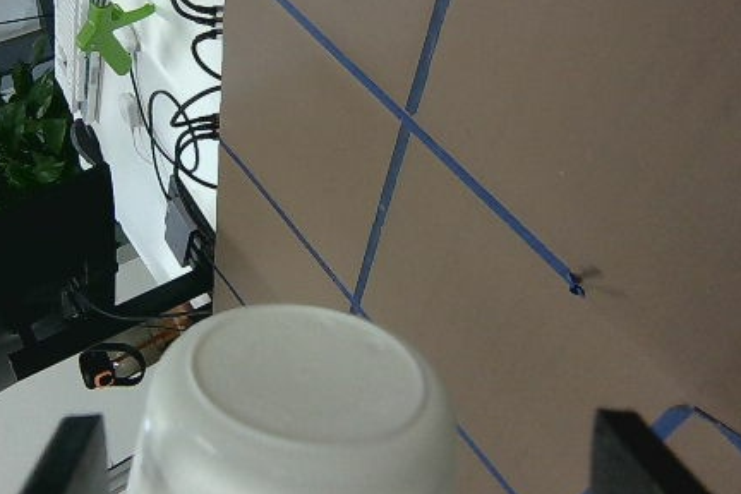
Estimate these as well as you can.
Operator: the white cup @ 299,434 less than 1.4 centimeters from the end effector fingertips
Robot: No.
